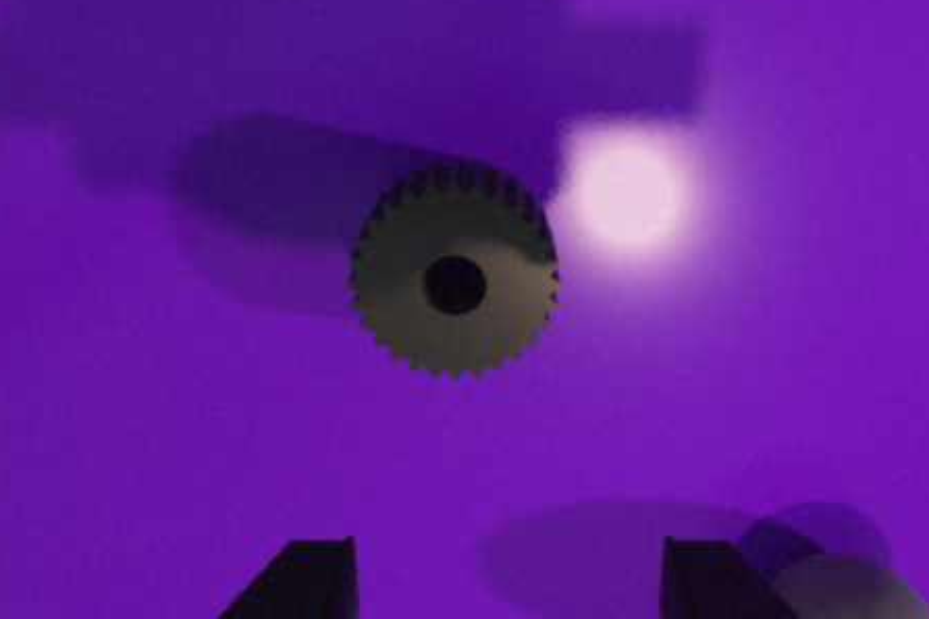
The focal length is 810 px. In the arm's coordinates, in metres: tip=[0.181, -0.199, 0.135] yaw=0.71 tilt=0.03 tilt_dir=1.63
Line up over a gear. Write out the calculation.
Gear: at (439, 302)
Going straight down, the gripper lands at: (504, 331)
Gap right in the picture ≈ -0.014 m
Gap up in the picture ≈ 0.005 m
Picture right, in the arm's axes = (cos(yaw), sin(yaw)) = (cos(0.71), sin(0.71)) = (0.758, 0.652)
Picture up, in the arm's axes = (-sin(yaw), cos(yaw)) = (-0.652, 0.758)
Move = gap right · picture right + gap up · picture up = -0.014 · (0.758, 0.652) + 0.005 · (-0.652, 0.758) = (-0.014, -0.005) m
Target = tip + move = (0.181, -0.199) + (-0.014, -0.005) = (0.167, -0.204) m
Distance to move = √((-0.014)² + (-0.005)²) = 0.015 m
Already lined up (within 0.02 m)? 0.015 < 0.02, so yes
